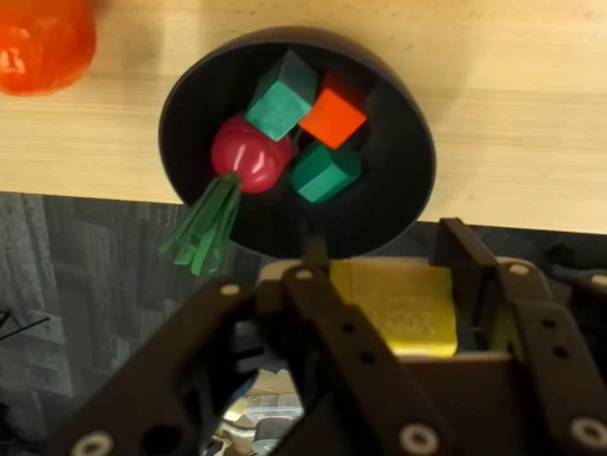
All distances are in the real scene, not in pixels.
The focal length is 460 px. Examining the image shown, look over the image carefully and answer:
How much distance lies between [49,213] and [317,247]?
1.799 metres

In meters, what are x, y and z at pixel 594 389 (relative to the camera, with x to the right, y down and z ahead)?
(0.047, 0.026, 0.074)

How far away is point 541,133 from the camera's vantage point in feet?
1.012

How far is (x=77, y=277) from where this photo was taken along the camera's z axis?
1.917 m

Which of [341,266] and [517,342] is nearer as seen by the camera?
[517,342]

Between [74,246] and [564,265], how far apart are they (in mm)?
1720

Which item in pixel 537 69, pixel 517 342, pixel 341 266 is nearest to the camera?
pixel 517 342

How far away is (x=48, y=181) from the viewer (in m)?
0.427

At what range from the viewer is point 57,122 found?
0.382 metres

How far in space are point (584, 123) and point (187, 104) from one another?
10.01 inches

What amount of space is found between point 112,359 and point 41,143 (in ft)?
7.111

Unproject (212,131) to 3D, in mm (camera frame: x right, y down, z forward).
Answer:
(-62, -66, 321)

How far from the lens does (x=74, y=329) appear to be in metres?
2.199

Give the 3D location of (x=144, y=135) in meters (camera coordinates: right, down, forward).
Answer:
(-0.126, -0.074, 0.372)

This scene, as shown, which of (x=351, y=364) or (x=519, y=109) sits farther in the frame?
(x=519, y=109)

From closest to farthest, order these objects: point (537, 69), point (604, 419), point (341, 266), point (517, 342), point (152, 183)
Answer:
point (604, 419) → point (517, 342) → point (341, 266) → point (537, 69) → point (152, 183)

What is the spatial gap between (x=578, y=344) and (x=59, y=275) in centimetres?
214.0

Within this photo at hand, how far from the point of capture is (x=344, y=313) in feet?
0.325

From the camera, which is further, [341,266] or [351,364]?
[341,266]

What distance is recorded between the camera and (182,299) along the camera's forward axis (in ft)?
6.136

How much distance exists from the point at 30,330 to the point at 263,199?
7.831ft

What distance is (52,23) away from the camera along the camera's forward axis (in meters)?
0.265

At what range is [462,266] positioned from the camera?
14.2cm
